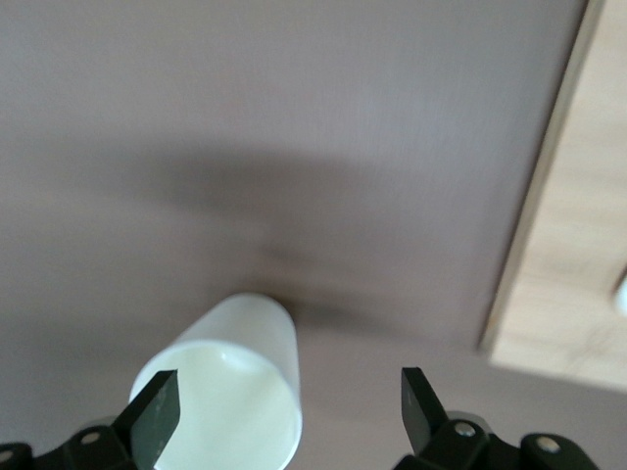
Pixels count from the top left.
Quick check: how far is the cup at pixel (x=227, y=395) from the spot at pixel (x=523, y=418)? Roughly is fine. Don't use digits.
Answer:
Nineteen centimetres.
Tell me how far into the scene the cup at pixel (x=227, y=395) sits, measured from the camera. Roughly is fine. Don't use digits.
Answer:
Twenty-two centimetres.
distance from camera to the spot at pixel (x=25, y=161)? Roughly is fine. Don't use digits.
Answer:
Twenty-two centimetres.
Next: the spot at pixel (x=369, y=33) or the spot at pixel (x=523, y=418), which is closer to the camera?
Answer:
The spot at pixel (x=369, y=33).
